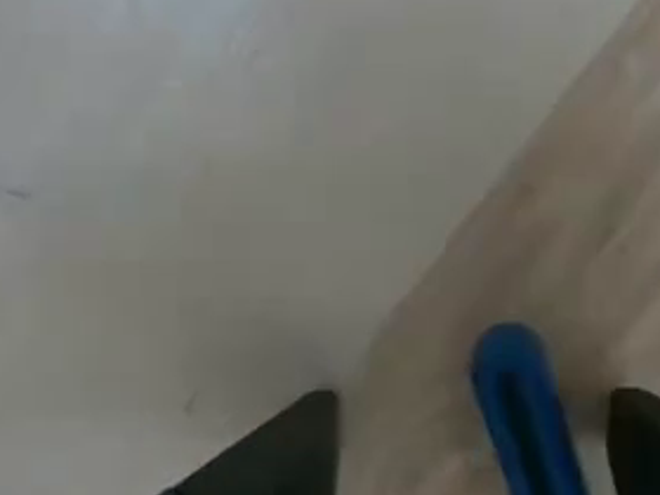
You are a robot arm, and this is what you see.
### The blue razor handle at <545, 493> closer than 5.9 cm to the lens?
no

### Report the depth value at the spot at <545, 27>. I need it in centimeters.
9.6 cm

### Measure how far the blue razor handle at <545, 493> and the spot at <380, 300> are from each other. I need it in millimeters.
38 mm

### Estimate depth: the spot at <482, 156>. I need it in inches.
4.0 in

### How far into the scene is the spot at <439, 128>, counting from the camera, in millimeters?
101 mm

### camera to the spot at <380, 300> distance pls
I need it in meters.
0.108 m

